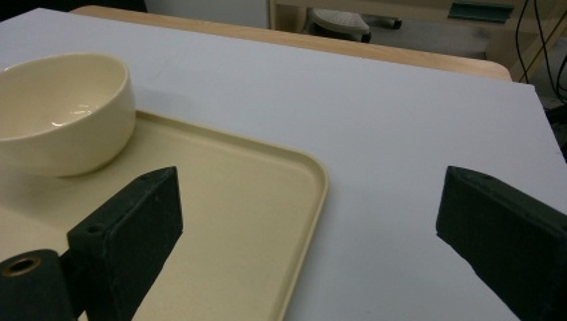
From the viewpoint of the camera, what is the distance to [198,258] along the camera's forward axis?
19.4cm

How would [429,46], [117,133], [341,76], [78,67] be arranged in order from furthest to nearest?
[429,46], [341,76], [78,67], [117,133]

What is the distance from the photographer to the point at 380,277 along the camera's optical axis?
0.187 meters

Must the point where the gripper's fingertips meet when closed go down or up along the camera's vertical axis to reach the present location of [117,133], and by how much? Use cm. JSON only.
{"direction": "up", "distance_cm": 2.8}

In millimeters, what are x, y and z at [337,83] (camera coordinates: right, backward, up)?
(65, -347, 91)

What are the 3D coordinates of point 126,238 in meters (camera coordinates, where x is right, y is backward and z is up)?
(-0.034, -0.063, -0.017)

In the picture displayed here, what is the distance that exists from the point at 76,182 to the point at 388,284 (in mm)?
253

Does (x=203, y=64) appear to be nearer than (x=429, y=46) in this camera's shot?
Yes

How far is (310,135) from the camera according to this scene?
0.281m

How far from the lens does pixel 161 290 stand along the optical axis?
179 millimetres

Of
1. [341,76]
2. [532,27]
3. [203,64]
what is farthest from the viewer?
[532,27]

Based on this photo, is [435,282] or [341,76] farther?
[341,76]

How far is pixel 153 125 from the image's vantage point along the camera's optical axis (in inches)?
11.43

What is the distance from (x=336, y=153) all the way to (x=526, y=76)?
1.404 metres

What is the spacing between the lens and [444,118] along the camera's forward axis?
299 millimetres

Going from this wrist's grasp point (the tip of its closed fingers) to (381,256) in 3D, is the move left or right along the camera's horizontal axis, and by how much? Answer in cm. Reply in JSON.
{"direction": "right", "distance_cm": 5.8}

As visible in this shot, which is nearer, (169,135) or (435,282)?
(435,282)

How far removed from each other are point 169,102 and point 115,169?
10.4cm

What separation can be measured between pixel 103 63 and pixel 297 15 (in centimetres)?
168.6

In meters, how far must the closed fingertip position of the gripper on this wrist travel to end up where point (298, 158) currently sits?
0.137

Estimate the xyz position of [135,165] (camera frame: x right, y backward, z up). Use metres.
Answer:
(-0.129, -0.254, -0.004)

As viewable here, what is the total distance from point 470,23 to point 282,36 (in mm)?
1092

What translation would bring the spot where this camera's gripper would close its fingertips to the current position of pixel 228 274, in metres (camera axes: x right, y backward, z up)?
(-0.044, -0.074, -0.067)

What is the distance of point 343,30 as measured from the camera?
1.725 meters

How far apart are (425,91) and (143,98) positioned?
1.058ft

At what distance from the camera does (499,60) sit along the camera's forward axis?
4.682 feet

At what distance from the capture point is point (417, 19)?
1244 mm
